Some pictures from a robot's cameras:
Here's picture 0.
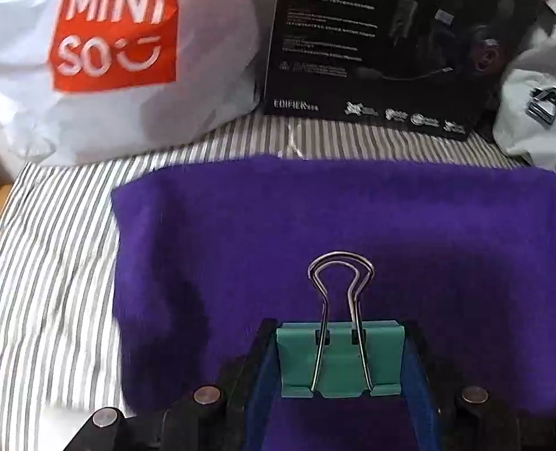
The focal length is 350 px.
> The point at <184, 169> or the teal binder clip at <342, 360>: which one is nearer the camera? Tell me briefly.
The teal binder clip at <342, 360>, it seems.
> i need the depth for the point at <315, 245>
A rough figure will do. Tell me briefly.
Depth: 221 mm.
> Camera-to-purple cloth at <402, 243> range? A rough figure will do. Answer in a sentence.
I'd estimate 227 mm.
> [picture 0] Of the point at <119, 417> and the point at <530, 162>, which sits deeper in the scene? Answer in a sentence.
I'd go with the point at <530, 162>.
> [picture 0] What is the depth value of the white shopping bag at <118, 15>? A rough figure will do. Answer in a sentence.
I'd say 149 mm.
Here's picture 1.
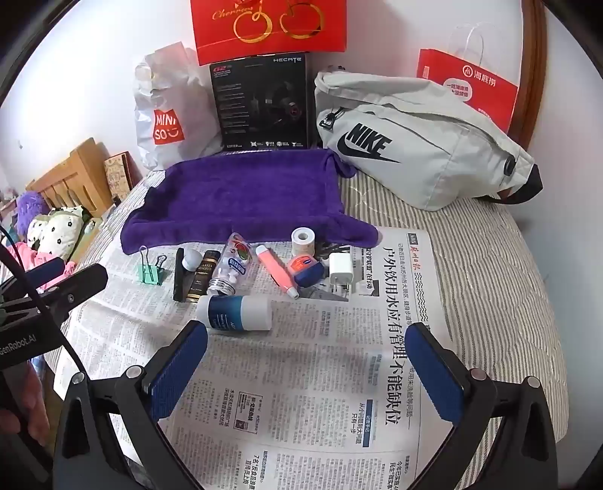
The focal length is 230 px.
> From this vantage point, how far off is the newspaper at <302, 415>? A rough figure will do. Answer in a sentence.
The newspaper at <302, 415> sits about 174 mm away.
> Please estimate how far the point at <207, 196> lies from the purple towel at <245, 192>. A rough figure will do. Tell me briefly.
75 mm
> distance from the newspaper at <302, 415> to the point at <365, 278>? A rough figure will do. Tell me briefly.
170 mm or so.
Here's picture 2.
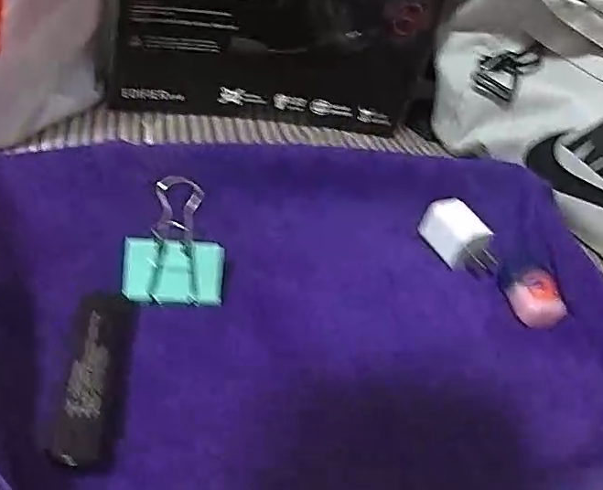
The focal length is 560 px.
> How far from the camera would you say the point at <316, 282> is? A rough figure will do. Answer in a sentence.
It's about 276 mm away.
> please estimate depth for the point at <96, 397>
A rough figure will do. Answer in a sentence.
It's 186 mm away.
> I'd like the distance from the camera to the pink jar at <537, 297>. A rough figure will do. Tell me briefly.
About 292 mm.
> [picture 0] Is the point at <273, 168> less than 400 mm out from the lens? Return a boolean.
True
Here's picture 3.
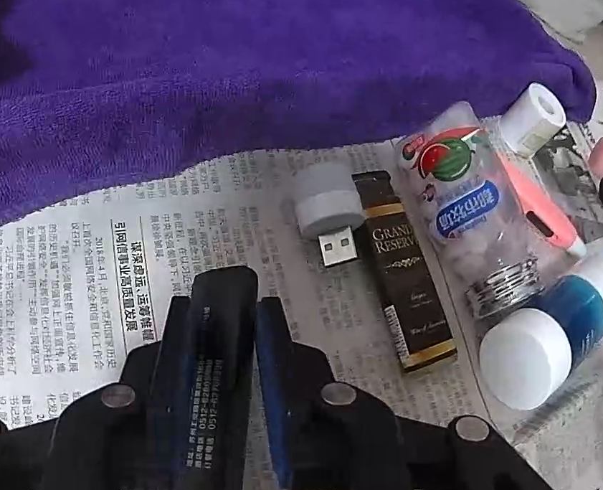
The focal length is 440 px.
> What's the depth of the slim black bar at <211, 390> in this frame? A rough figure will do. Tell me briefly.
Approximately 108 mm.
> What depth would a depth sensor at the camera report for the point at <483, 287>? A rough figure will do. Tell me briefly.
155 mm from the camera.
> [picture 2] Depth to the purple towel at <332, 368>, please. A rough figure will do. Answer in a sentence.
It's roughly 239 mm from the lens.
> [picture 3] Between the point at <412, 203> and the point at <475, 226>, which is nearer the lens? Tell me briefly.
The point at <475, 226>.
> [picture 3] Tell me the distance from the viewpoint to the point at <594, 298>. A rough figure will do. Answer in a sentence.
The camera is 149 mm from the point at <594, 298>.
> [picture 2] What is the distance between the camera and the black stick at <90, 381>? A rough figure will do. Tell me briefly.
Depth: 191 mm.
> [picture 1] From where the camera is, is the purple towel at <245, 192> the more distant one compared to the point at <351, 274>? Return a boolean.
True
